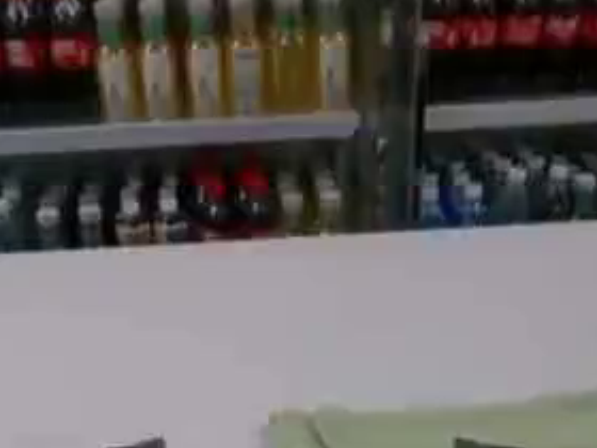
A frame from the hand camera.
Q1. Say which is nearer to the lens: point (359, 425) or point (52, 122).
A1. point (359, 425)

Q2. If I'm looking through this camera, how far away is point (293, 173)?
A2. about 139.6cm

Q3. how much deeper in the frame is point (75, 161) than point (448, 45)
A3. about 18.6cm

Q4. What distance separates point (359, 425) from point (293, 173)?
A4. about 109.0cm

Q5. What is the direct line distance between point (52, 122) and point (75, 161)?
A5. about 26.1cm

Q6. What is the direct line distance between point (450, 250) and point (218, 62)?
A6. about 77.0cm

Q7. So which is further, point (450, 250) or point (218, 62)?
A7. point (218, 62)

